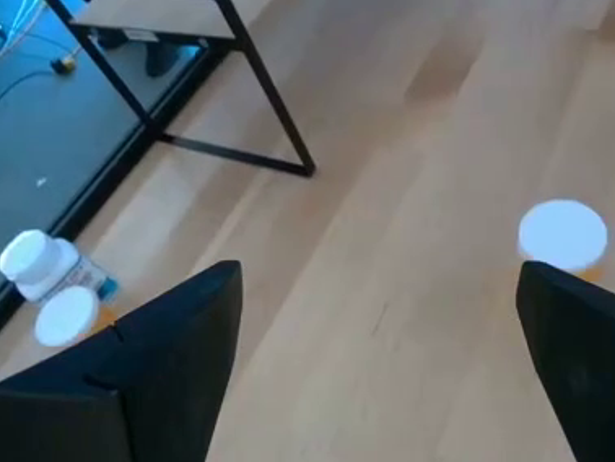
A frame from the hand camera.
To pan the camera from the white cap at (562, 235) toward the white bottle at (44, 264), which way should it not turn, left or right?
(1) right
(2) left
=> (1) right
If I put my fingers on the right side of the white cap at (562, 235), from the camera's view, are they between the white cap at (562, 235) and the white bottle at (44, 264)?
(1) no
(2) yes
=> (1) no
